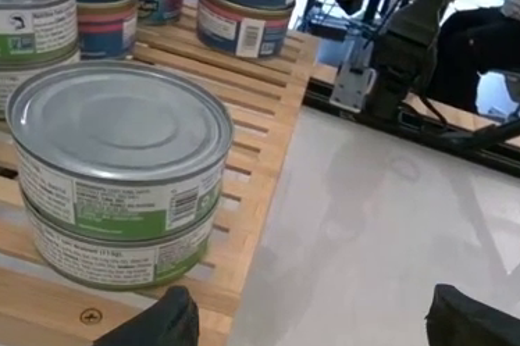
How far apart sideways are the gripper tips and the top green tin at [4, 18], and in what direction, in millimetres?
Best guess: 147 millimetres to the left.
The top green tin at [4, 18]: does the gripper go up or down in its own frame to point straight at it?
You'd move up.
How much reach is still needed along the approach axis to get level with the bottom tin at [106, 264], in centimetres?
Roughly 7.6 centimetres ahead of the tips.
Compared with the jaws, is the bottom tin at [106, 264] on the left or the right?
Left.
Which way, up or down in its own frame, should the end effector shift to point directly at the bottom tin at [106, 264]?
The gripper should go down.
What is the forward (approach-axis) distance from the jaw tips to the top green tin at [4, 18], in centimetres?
Something like 15.6 centimetres.
